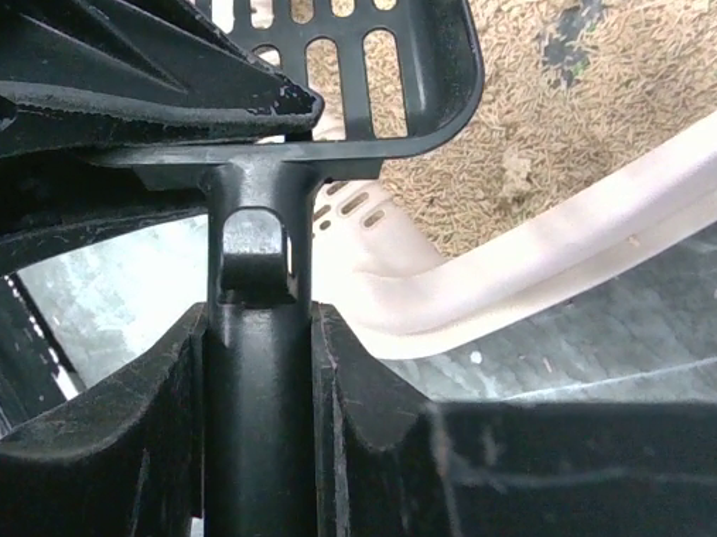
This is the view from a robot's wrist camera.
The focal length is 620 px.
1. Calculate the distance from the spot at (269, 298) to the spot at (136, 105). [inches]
~2.0 inches
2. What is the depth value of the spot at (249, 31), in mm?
~158 millimetres
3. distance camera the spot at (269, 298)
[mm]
~123 millimetres
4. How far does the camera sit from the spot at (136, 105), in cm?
~12.5 centimetres
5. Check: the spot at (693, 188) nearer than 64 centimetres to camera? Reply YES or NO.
YES
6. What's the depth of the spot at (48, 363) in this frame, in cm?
~40.9 centimetres
